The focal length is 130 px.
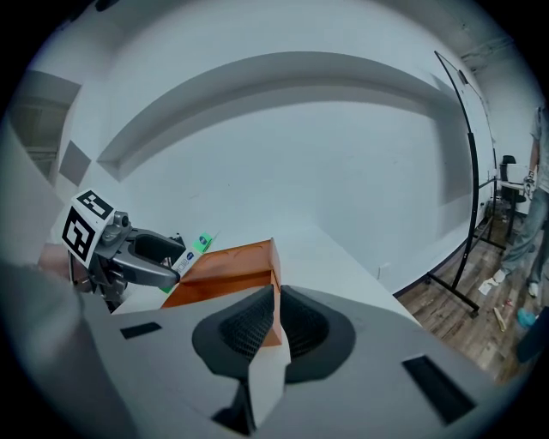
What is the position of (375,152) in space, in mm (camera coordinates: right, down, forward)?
(536, -371, 548)

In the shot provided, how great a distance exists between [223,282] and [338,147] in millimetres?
714

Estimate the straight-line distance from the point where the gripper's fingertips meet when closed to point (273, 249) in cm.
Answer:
23.8

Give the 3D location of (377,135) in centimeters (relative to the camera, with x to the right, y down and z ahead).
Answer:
(55.7, -47.3, 52.6)

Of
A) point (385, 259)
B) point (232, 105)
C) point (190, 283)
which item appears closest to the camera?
point (190, 283)

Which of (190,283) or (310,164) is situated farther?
(310,164)

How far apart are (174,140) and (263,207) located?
602 millimetres

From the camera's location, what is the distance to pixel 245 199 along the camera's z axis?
0.591 m

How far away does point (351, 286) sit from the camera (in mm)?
230

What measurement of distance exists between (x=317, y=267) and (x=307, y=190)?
1.239 feet

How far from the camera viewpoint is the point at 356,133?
0.528m

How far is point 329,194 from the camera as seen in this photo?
59.4 cm

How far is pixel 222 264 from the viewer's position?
0.321 m

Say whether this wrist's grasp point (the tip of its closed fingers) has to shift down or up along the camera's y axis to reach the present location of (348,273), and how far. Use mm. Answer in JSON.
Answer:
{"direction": "down", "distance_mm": 69}

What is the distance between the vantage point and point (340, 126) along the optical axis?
52.1 cm

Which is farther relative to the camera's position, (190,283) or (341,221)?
(341,221)

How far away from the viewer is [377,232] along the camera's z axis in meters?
0.647

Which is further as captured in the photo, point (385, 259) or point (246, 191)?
point (385, 259)

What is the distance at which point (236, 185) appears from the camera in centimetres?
57.7

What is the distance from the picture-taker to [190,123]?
0.498 meters

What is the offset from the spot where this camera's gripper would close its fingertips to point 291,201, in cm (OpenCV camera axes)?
(8.0, -14.6, 49.1)

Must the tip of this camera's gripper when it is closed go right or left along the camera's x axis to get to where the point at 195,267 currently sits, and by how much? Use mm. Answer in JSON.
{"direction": "left", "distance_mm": 227}

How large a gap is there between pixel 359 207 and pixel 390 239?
0.349m

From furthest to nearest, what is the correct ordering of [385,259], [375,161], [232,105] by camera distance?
[385,259], [375,161], [232,105]

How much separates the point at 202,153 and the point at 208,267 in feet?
1.741

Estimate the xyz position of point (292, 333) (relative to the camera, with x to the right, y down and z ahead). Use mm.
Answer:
(13, 92, 85)

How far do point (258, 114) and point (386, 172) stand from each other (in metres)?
0.739
